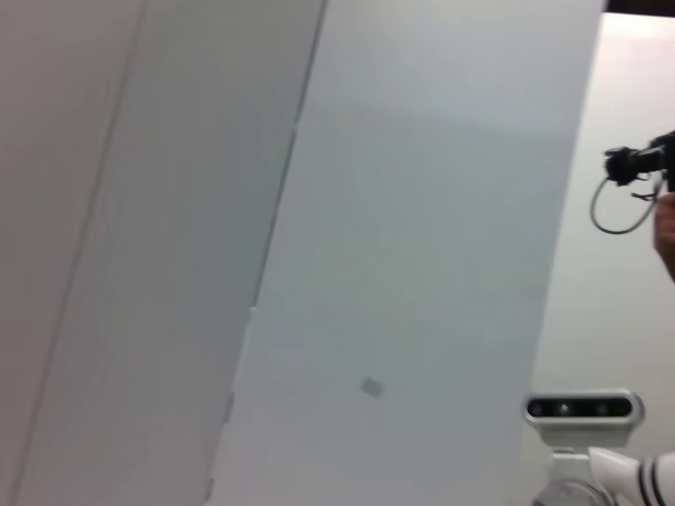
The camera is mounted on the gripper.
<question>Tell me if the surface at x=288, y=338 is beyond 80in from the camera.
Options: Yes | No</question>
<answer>No</answer>
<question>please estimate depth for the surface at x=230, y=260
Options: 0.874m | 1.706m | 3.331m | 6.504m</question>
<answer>0.874m</answer>
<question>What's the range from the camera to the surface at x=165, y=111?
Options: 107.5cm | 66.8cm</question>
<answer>66.8cm</answer>
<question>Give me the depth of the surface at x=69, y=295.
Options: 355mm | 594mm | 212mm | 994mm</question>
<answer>594mm</answer>
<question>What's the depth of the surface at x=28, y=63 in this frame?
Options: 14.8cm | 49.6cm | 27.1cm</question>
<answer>49.6cm</answer>
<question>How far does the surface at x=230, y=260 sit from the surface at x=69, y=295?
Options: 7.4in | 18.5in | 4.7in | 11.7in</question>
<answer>11.7in</answer>
